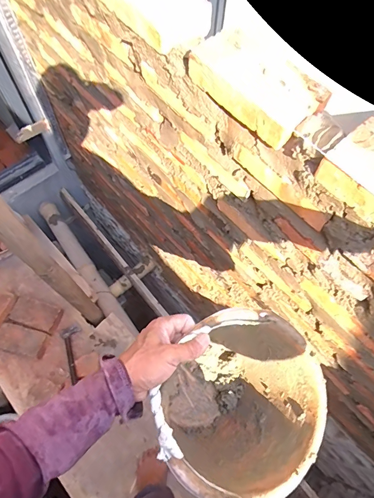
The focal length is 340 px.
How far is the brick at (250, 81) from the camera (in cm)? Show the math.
Edge pixels: (204, 40), (303, 121)
Actual size ≈ 18.6 cm
Size in the image = √((303 - 204)² + (121 - 40)²) = 128 px
Distance from the camera = focal length · actual size / size in the image = 340 · 18.6 / 128 = 49.4 cm
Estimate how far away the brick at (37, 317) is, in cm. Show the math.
Edge pixels: (13, 308), (60, 321)
Actual size ≈ 18.7 cm
Size in the image = √((60 - 13)² + (321 - 308)²) = 49 px
Distance from the camera = focal length · actual size / size in the image = 340 · 18.7 / 49 = 129.8 cm
